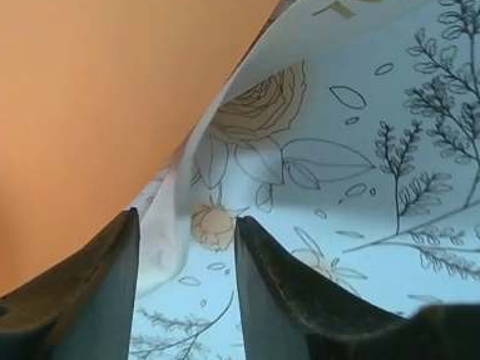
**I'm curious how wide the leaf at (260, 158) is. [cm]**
Around 1.3 centimetres.

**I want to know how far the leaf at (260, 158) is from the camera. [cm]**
Around 15.0 centimetres.

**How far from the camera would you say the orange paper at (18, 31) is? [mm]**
Around 164 millimetres.

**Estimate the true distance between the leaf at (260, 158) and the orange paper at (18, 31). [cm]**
Around 9.1 centimetres.

